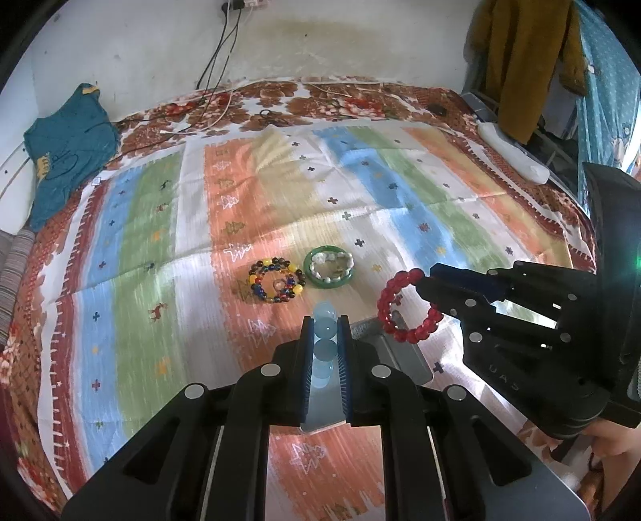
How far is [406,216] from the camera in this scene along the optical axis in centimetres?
45.3

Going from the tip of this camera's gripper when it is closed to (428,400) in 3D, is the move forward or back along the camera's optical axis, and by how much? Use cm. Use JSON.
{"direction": "back", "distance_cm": 6.3}

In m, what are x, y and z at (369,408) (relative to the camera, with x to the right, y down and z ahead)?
(0.013, 0.044, 0.065)

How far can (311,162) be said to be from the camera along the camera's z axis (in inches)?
20.99

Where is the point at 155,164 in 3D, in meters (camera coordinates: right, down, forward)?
(-0.447, -0.263, 0.497)

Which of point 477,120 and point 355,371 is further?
point 477,120

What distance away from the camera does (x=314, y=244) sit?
0.40 m

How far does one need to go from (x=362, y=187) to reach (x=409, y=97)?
767 mm

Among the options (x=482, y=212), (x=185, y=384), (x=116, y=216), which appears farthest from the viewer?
(x=482, y=212)

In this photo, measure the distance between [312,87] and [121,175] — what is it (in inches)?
29.41

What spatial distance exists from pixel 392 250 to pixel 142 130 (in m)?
0.88

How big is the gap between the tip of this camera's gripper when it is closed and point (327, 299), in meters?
0.21

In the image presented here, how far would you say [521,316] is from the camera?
0.34m

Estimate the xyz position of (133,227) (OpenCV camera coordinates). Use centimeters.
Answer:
(-37.4, -7.2, 37.0)

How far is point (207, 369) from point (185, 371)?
3.1cm

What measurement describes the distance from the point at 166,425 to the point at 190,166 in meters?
0.59

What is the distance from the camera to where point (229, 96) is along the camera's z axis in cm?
71.6

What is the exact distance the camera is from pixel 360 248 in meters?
0.40

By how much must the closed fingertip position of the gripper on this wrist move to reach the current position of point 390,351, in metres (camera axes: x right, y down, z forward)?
(0.081, 0.072, 0.152)

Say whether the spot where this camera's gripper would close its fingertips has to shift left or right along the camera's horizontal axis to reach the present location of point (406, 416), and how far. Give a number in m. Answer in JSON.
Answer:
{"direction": "right", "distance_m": 0.023}

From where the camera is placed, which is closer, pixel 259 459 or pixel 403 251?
pixel 259 459

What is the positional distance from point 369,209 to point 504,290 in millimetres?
331

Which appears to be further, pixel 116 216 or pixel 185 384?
pixel 116 216

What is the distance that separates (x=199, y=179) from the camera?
0.46 m

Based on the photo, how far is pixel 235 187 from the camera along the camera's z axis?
45.9 cm

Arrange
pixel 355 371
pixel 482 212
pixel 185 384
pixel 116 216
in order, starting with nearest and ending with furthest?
pixel 355 371 < pixel 185 384 < pixel 116 216 < pixel 482 212

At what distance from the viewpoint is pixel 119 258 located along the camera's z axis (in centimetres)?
32.7
